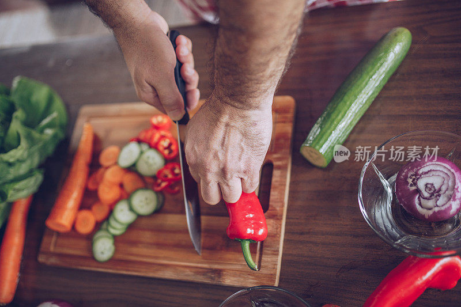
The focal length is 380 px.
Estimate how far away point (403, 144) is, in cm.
42.4
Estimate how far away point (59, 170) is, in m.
0.61
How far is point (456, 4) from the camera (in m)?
0.51
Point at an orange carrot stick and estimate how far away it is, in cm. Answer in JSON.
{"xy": [72, 185], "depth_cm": 55.1}
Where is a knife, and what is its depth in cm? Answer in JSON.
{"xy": [185, 168], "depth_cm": 46.5}
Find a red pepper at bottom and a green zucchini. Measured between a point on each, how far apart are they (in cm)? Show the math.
Red pepper at bottom: pixel (246, 224), depth ~ 43.0 cm
Green zucchini: pixel (355, 96), depth ~ 46.5 cm
Offset across the image ~ 20.3 cm
Depth offset = 46.5 - 43.0 = 3.5 cm
Straight-line distance = sqrt(offset across the image**2 + depth offset**2) = sqrt(20.3**2 + 3.5**2) = 20.6 cm
